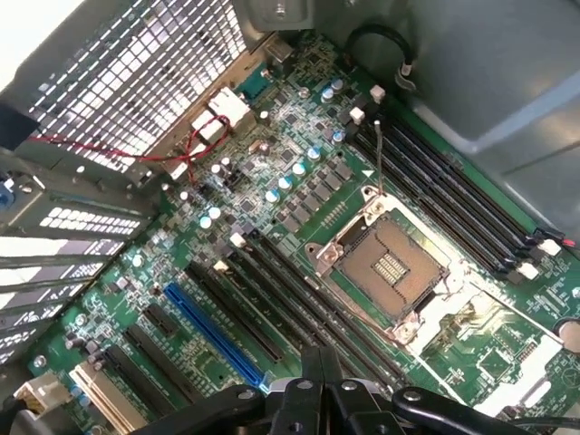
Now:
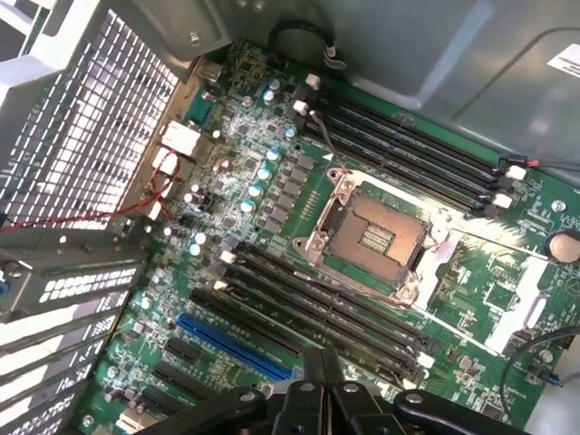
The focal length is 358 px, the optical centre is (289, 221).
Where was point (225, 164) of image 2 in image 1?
[263, 147]
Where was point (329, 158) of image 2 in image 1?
[368, 174]
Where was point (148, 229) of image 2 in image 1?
[164, 187]
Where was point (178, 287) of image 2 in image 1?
[175, 255]
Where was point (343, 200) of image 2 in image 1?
[368, 220]
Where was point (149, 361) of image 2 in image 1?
[122, 320]
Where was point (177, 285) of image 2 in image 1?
[175, 252]
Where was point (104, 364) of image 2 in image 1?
[75, 309]
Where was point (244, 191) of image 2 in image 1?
[272, 180]
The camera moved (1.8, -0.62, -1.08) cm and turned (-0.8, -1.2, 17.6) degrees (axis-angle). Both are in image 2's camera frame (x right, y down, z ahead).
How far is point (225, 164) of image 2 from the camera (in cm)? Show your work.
In image 1: (263, 147)
Lens distortion: small
With the camera's turn undone = (263, 147) rotated by (0.8, 1.2, -17.6) degrees = (248, 152)
Disparity in x = 248 − 225 = 23 px
Pixels from centre = 248 − 289 = -41 px
Depth = (focal length × move right − pixels from centre × move ahead) ÷ disparity = (358 × 1.8 − (-41) × (-1.08)) ÷ 23 = (644.4 − 44.28) ÷ 23 = 600.12 ÷ 23 = 26.1 cm
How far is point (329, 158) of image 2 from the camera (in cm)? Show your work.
In image 1: (368, 174)
Lens distortion: small
With the camera's turn undone = (368, 174) rotated by (0.8, 1.2, -17.6) degrees = (357, 146)
Disparity in x = 357 − 329 = 28 px
Pixels from centre = 357 − 289 = 68 px
Depth = (focal length × move right − pixels from centre × move ahead) ÷ disparity = (358 × 1.8 − 68 × (-1.08)) ÷ 28 = (644.4 − (-73.44)) ÷ 28 = 717.84 ÷ 28 = 25.6 cm
